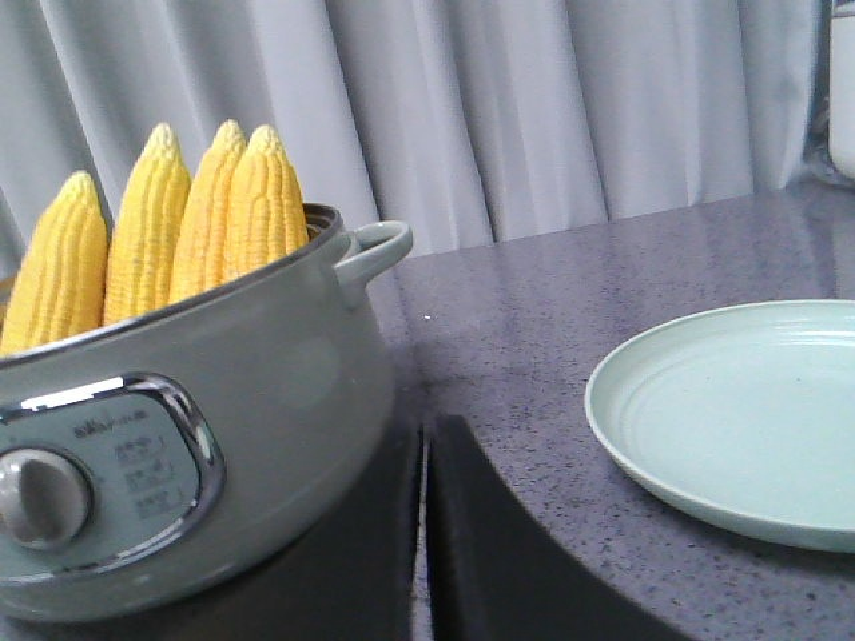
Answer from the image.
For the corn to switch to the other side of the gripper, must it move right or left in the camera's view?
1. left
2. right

2

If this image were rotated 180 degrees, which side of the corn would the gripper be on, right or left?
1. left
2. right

1

